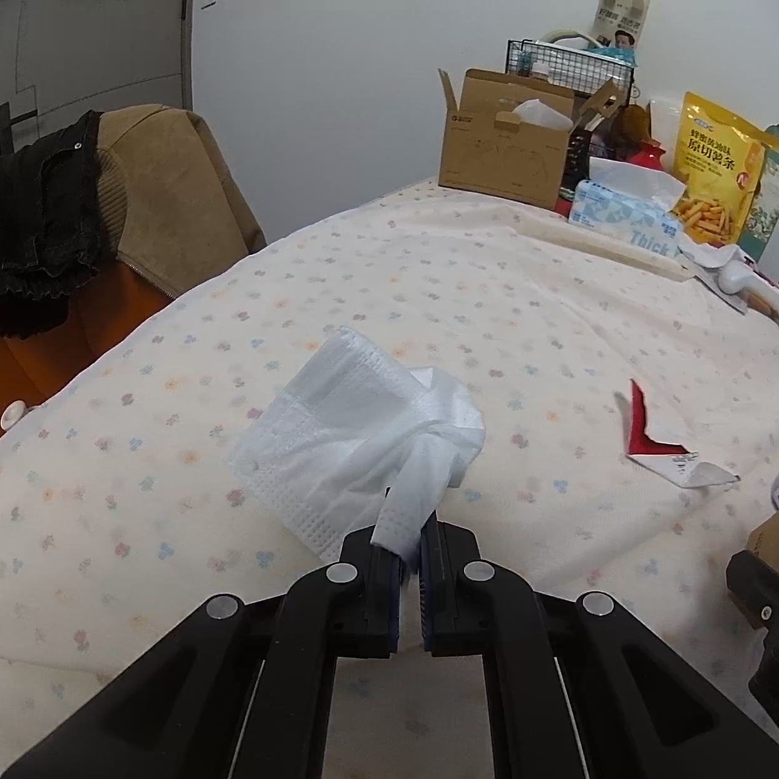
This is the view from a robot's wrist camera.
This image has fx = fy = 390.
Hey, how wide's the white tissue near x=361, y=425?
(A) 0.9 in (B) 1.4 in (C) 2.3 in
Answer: (C) 2.3 in
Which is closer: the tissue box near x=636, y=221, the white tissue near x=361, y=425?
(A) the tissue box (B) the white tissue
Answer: (B) the white tissue
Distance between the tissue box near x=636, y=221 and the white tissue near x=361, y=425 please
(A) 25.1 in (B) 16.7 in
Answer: (B) 16.7 in
